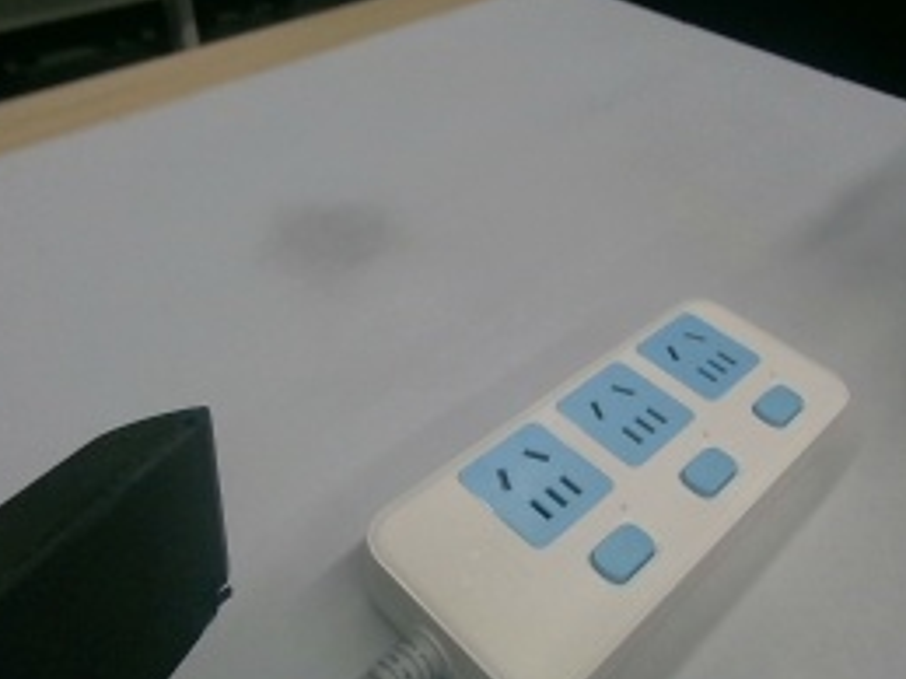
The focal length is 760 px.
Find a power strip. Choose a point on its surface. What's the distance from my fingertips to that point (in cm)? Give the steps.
Where the fingertips would meet: at (586, 432), depth ≈ 11.4 cm
Power strip: at (540, 551), depth ≈ 20.6 cm
Ahead = object depth − fingertip depth = 20.6 − 11.4 = 9.2 cm
Right of the fingertips ≈ -0.5 cm
Down from the fingertips ≈ 3.8 cm
Straight-line distance = √(ahead² + right² + down²) = √(9.2² + (-0.5)² + 3.8²) = 10.0 cm
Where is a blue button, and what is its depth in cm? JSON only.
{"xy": [708, 474], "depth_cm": 22.8}
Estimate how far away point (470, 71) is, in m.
0.480
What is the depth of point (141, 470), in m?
0.070
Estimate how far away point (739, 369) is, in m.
0.264
